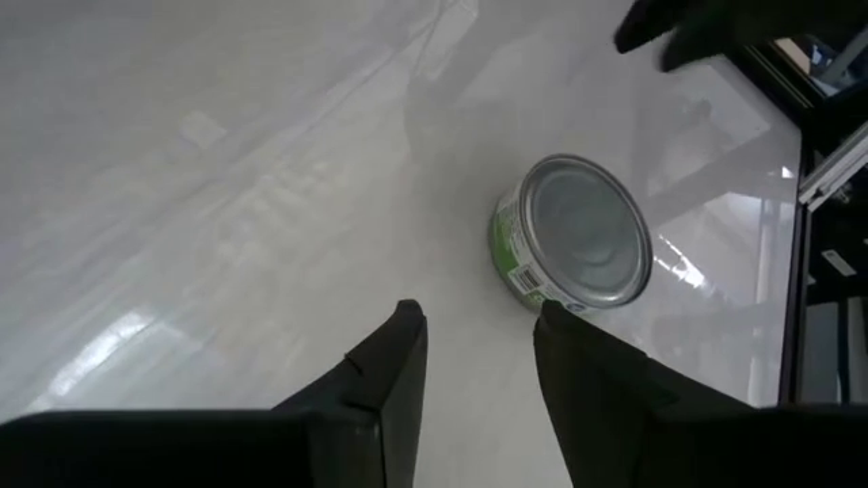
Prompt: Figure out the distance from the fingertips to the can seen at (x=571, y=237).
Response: About 12.4 centimetres from the can seen at (x=571, y=237).

